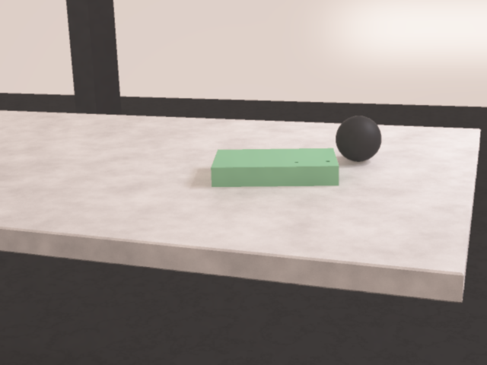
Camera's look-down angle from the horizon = 16 deg
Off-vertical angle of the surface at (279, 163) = 88 deg
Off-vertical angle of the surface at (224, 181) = 0 deg
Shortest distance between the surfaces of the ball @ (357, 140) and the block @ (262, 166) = 14 mm
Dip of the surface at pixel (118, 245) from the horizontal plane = 90 deg
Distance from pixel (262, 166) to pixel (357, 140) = 162 mm
